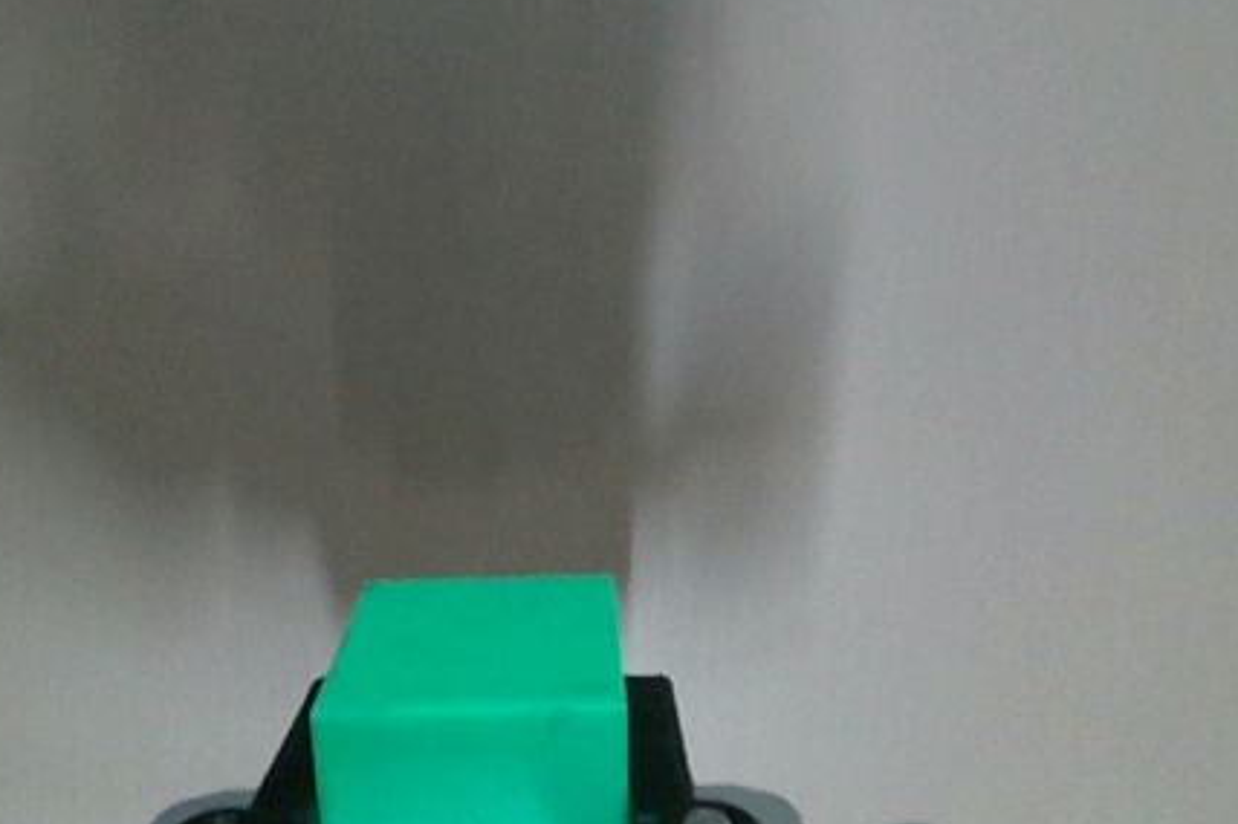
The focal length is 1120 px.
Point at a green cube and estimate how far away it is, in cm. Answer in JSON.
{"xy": [472, 712], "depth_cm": 11.9}
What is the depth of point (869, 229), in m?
0.176
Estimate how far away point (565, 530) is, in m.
0.180
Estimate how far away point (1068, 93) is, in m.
0.175
